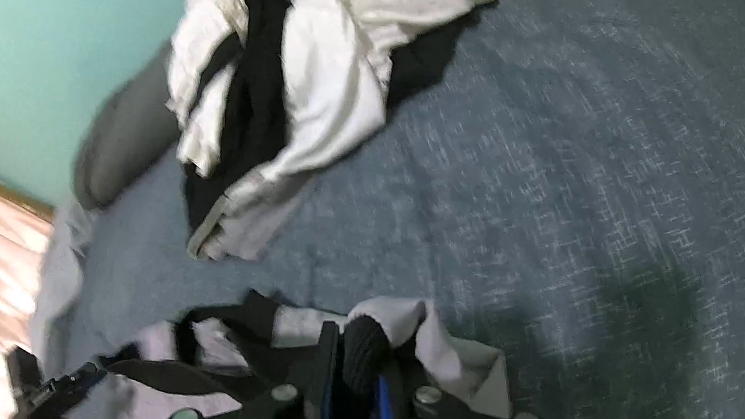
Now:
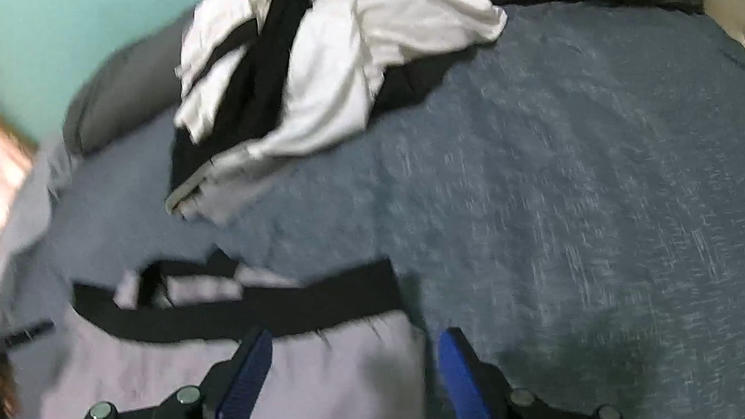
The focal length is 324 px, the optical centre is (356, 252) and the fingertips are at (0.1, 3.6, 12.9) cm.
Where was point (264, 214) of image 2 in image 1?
[295, 241]
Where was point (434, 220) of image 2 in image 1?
[490, 216]
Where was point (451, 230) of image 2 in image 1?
[511, 225]
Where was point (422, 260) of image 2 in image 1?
[486, 266]
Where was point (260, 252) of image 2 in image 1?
[299, 284]
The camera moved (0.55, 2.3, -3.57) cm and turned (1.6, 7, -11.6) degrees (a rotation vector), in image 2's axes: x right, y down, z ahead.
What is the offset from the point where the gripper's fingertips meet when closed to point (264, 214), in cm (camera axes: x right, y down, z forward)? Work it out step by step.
Match in image 1: (295, 241)
Lens distortion: too large to triangulate
Estimated depth ~ 32.7 cm
Right of the camera ~ -9.7 cm
Down from the camera ~ -4.0 cm
From the fingertips = (right, down, depth) - fingertips = (-9.7, -4.0, 32.7) - (0.1, 3.6, 12.9) = (-9.8, -7.6, 19.8) cm
Is that point where the fingertips would close? no
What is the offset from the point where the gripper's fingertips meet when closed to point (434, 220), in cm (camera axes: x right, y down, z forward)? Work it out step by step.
Match in image 1: (490, 216)
Lens distortion: small
Corrected for the turn = (490, 216) rotated by (-1.6, -7, 11.6) degrees = (449, 249)
Shift in y = 249 - 220 = 29 px
Pixels from centre = 249 - 252 = -3 px
Depth = (focal length * move down - pixels from centre * move ahead) / shift = (324 * 2.3 - (-3) * (-3.57)) / 29 = (745.2 - 10.71) / 29 = 734.49 / 29 = 25.3 cm
Right of the camera = (x - centre x) * depth / focal length = (434 - 356) * 25.3 / 324 = 6.1 cm
Down from the camera = (y - centre y) * depth / focal length = (220 - 252) * 25.3 / 324 = -2.5 cm
From the fingertips = (right, down, depth) - fingertips = (6.1, -2.5, 25.3) - (0.1, 3.6, 12.9) = (6.0, -6.1, 12.4) cm
Is that point where the fingertips would close? no
